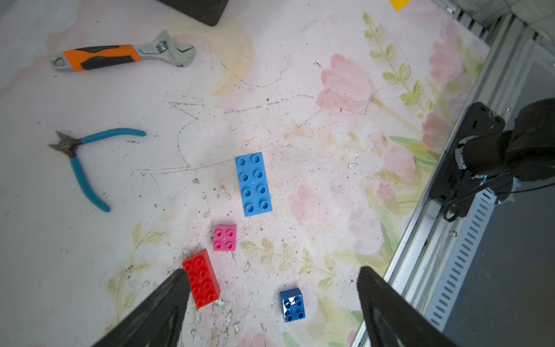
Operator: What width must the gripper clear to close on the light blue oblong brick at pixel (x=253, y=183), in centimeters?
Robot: Around 3.1 cm
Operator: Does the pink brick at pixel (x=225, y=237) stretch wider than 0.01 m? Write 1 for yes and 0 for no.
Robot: 1
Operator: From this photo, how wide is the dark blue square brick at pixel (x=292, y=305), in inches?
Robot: Around 1.2 in
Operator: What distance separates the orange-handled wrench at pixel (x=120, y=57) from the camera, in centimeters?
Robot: Around 28.8 cm
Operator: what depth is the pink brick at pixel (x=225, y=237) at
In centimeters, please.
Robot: Around 28.0 cm
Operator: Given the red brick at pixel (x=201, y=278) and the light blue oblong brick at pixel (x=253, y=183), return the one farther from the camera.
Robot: The red brick
